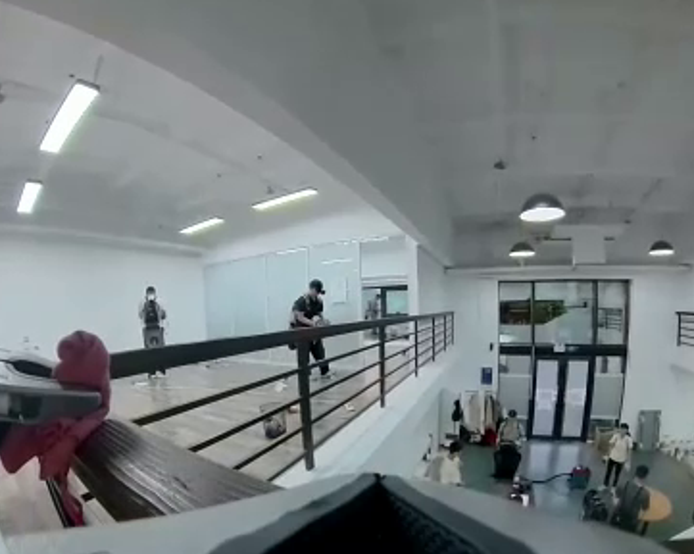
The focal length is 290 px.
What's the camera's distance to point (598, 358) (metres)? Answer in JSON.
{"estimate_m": 5.49}
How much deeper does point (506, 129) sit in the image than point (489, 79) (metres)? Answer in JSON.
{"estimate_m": 0.72}
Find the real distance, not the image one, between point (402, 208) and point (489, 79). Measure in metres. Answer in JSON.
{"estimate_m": 1.80}
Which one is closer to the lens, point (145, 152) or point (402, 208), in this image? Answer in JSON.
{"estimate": "point (402, 208)"}
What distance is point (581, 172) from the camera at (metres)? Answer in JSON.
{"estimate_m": 3.96}
